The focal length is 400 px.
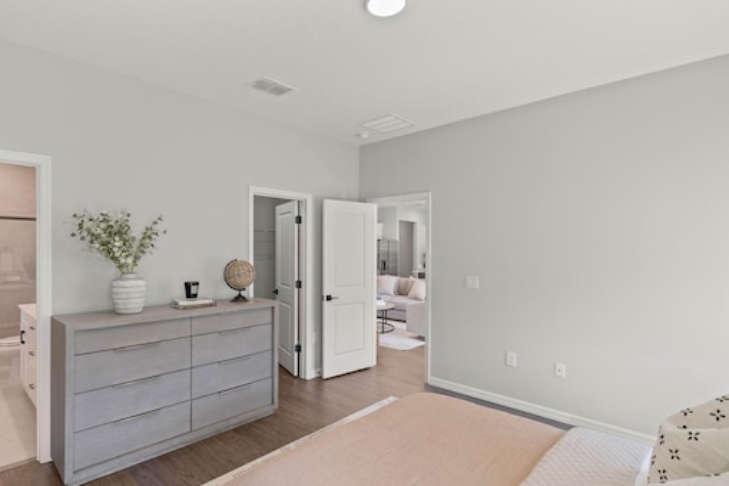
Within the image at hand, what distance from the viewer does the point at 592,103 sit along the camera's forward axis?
3.44m

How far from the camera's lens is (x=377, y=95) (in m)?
3.47

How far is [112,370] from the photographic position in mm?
2420

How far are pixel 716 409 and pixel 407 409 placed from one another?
1.20 m

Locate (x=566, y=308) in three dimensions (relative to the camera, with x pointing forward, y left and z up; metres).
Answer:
(3.56, -1.67, -0.55)

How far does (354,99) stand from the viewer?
139 inches

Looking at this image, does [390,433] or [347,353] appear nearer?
[390,433]

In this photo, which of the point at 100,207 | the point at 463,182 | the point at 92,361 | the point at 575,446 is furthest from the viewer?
the point at 463,182

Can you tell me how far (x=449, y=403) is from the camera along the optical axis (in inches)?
87.7

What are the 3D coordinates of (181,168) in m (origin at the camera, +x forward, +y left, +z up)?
(3.27, 1.54, 0.62)

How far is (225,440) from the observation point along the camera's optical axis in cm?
291

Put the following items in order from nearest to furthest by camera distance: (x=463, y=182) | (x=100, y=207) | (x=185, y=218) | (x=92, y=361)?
(x=92, y=361) < (x=100, y=207) < (x=185, y=218) < (x=463, y=182)

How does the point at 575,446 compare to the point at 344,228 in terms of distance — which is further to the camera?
the point at 344,228

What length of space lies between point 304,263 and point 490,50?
2.69 meters

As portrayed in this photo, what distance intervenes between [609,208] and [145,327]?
3.56m

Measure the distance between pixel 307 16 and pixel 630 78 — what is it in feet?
8.20

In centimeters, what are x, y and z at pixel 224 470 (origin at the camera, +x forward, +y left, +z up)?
(252, 91, -147)

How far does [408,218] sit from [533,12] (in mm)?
6952

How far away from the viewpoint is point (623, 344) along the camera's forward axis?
10.8 feet

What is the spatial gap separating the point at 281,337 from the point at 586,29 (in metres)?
4.05

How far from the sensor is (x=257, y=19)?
2285mm

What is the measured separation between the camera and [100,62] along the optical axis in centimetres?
272

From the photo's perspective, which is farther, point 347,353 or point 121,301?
point 347,353
